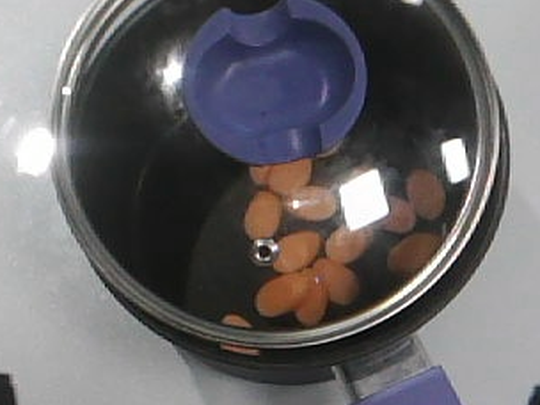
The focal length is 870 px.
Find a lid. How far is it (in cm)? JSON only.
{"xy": [277, 107], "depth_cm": 29.0}
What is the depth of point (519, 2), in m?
0.45
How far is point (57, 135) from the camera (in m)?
0.33
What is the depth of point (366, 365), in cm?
32.2
